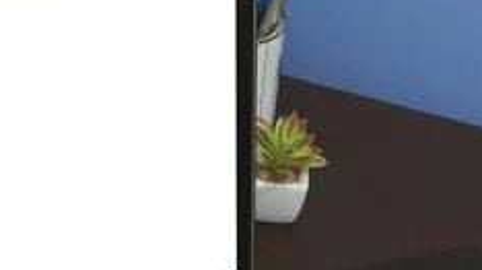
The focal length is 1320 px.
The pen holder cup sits 991 mm from the camera.
